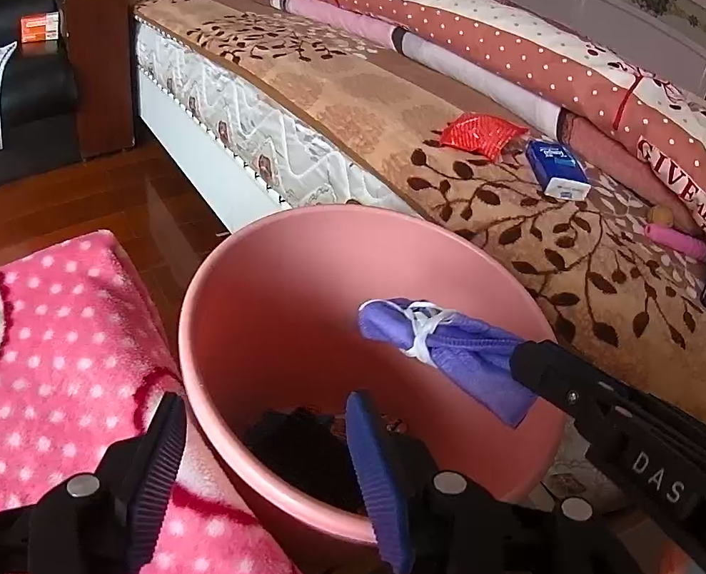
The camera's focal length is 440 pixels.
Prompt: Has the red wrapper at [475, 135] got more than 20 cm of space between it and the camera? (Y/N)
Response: Y

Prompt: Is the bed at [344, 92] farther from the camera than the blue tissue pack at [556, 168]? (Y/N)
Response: Y

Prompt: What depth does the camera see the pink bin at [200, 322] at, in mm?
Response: 218 mm

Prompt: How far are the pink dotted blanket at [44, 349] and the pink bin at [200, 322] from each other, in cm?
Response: 9.7 cm

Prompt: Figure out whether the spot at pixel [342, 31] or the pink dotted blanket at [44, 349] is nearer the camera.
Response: the pink dotted blanket at [44, 349]

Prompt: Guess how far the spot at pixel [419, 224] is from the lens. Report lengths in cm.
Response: 31.5 cm

